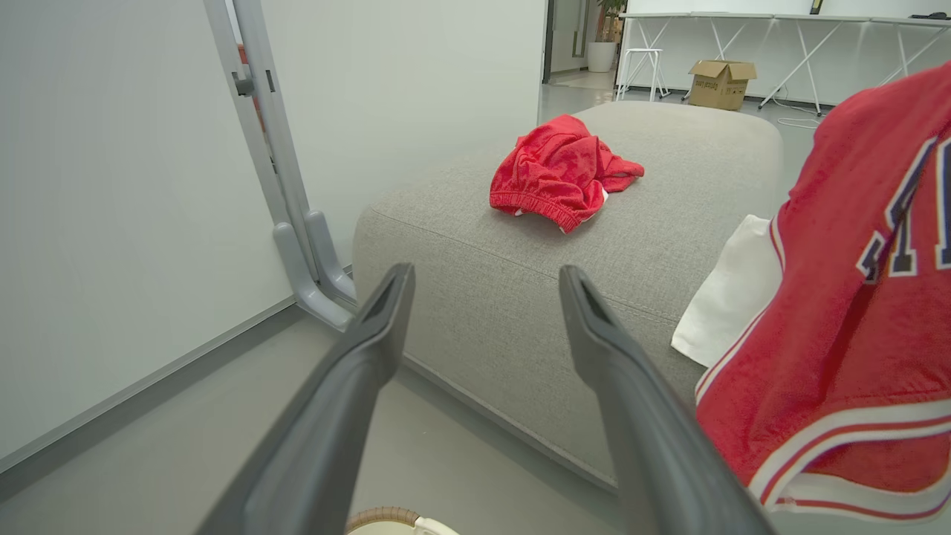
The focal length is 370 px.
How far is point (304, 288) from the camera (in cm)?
74.2
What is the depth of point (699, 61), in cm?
295.9
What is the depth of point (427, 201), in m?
0.499
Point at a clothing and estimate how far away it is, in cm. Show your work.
Position in the image: (559, 173)
Opposite edges: (515, 148), (598, 209)
Span in pixels = sqrt((598 - 515)^2 + (209 - 148)^2) = 103 px
True span: about 11.3 cm
Distance = focal length * true span / span in pixels = 370 * 11.3 / 103 = 40.6 cm
